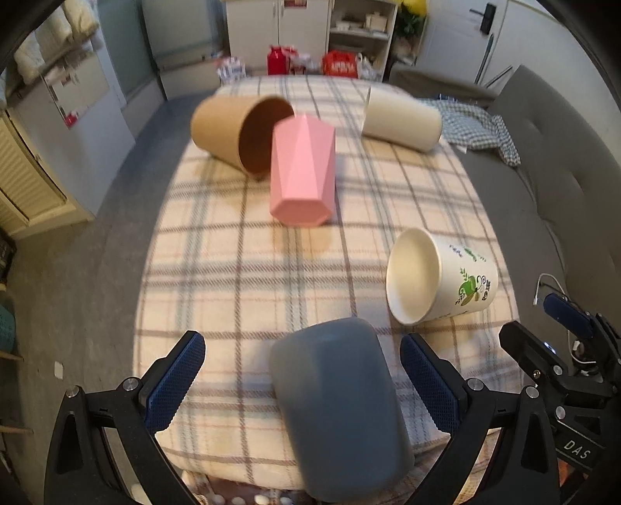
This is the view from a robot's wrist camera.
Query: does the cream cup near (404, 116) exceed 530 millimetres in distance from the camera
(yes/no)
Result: No.
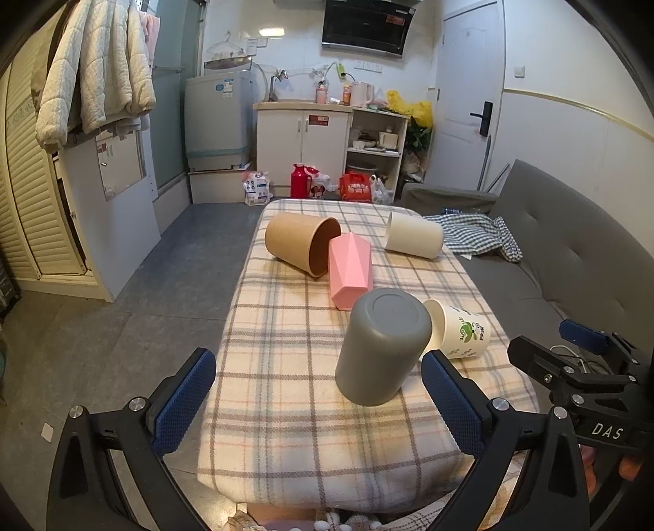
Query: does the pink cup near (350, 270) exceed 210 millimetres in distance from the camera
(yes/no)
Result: Yes.
